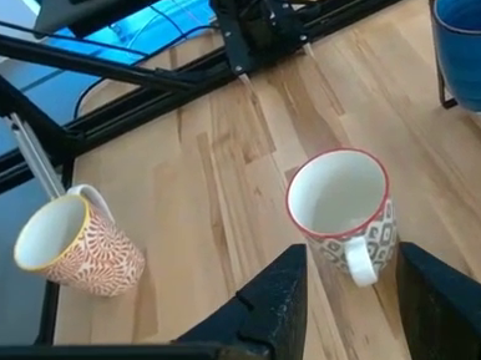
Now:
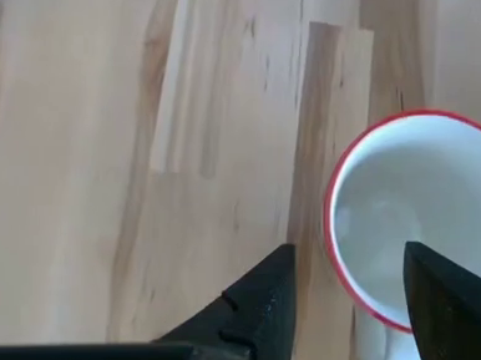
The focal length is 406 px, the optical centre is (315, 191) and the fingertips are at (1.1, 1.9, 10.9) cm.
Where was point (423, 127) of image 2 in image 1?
[324, 166]
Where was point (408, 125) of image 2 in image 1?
[316, 168]
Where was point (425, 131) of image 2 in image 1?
[329, 167]
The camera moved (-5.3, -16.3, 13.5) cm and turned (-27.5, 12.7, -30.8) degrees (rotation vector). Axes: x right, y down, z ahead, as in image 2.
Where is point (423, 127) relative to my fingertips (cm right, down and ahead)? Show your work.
Match in image 1: (324, 166)
Lens distortion: small
Corrected for the turn = (324, 166) rotated by (27.5, -12.7, 30.8) degrees = (302, -62)
Parallax in y = -62 - 127 = -189 px
Pixels from centre = -62 - 191 = -253 px
Depth = (focal length · move down - pixels from centre · move ahead) / parallax = (406 · (-16.3) - (-253) · 13.5) / (-189) = (-6617.8 - (-3415.5)) / (-189) = -3202.3 / (-189) = 16.9 cm
Right of the camera = (x - centre x) · depth / focal length = (423 - 315) · 16.9 / 406 = 4.5 cm
Down from the camera = (y - centre y) · depth / focal length = (127 - 191) · 16.9 / 406 = -2.7 cm
Offset = (right, down, depth) - fingertips = (4.5, -2.7, 16.9) - (1.1, 1.9, 10.9) = (3.4, -4.6, 6.0) cm
If I closed now, would that point be between the fingertips? no
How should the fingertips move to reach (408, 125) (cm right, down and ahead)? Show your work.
Match in image 1: (316, 168)
Lens distortion: small
Corrected for the turn = (316, 168) rotated by (27.5, -12.7, 30.8) degrees = (293, -65)
Parallax in y = -65 - 125 = -190 px
Pixels from centre = -65 - 191 = -256 px
Depth = (focal length · move down - pixels from centre · move ahead) / parallax = (406 · (-16.3) - (-256) · 13.5) / (-190) = (-6617.8 - (-3456)) / (-190) = -3161.8 / (-190) = 16.6 cm
Right of the camera = (x - centre x) · depth / focal length = (408 - 315) · 16.6 / 406 = 3.8 cm
Down from the camera = (y - centre y) · depth / focal length = (125 - 191) · 16.6 / 406 = -2.7 cm
Offset = (right, down, depth) - fingertips = (3.8, -2.7, 16.6) - (1.1, 1.9, 10.9) = (2.7, -4.6, 5.7) cm
If I closed now, would that point be between the fingertips? no
